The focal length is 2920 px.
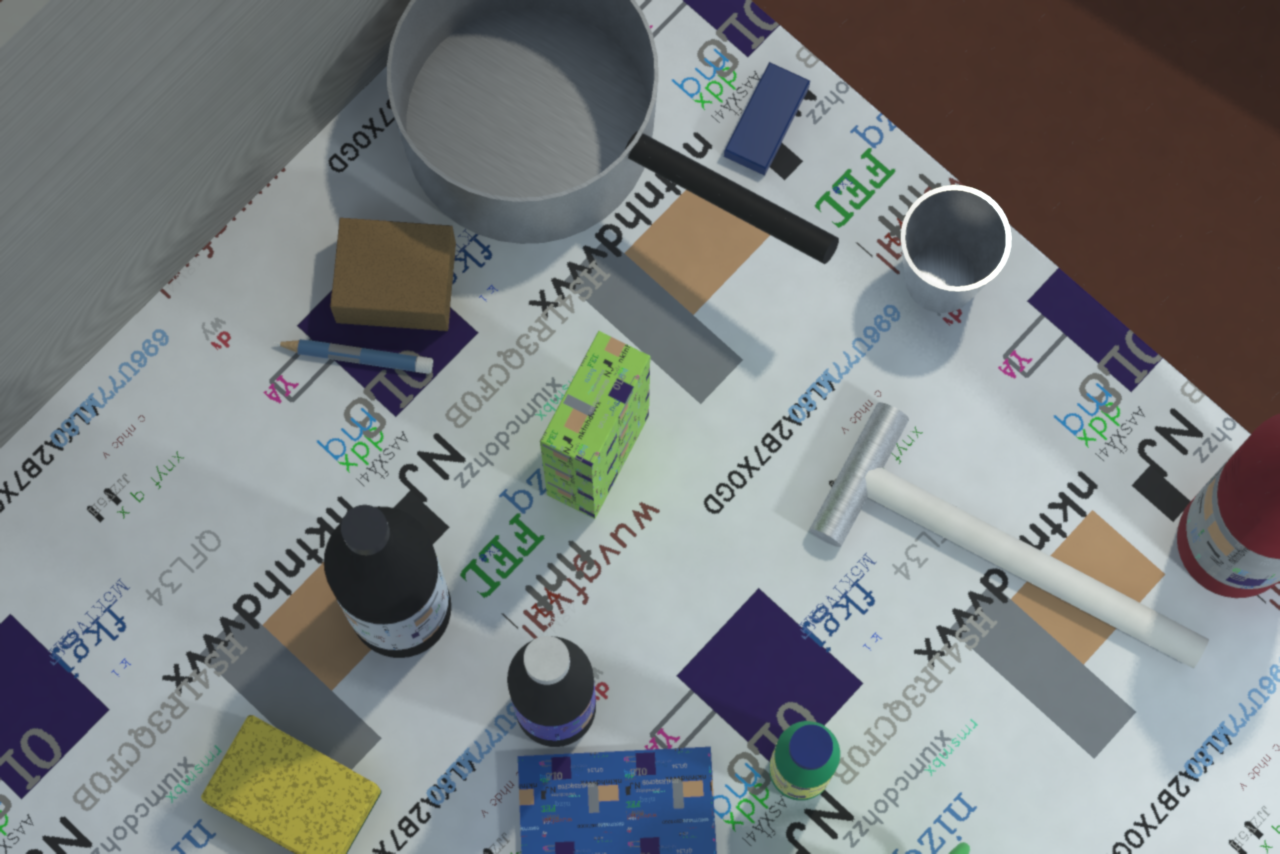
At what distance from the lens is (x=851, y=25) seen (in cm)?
324.5

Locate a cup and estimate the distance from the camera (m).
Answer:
(952, 246), 2.232 m

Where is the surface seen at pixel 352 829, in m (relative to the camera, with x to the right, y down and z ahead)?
(-0.207, 0.289, 2.100)

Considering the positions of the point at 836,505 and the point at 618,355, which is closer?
the point at 618,355

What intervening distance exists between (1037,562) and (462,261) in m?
0.49

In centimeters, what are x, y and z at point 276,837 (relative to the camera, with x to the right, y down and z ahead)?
(-26.1, 29.5, 209.8)

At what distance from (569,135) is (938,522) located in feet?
1.36

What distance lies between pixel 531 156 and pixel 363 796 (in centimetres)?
50.9

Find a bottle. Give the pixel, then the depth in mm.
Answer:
(804, 760), 2008 mm

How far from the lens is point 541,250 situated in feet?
7.33

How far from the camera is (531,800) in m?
2.13

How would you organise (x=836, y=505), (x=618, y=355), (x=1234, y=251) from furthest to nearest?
(x=1234, y=251)
(x=836, y=505)
(x=618, y=355)

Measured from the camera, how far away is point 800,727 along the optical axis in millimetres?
2013

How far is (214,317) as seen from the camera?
7.290 feet

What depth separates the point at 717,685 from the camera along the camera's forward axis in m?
2.16

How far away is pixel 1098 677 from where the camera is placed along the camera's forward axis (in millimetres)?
2160

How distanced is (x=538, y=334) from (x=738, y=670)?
0.976 feet

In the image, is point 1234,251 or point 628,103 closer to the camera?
point 628,103

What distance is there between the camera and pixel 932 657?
216.3 cm
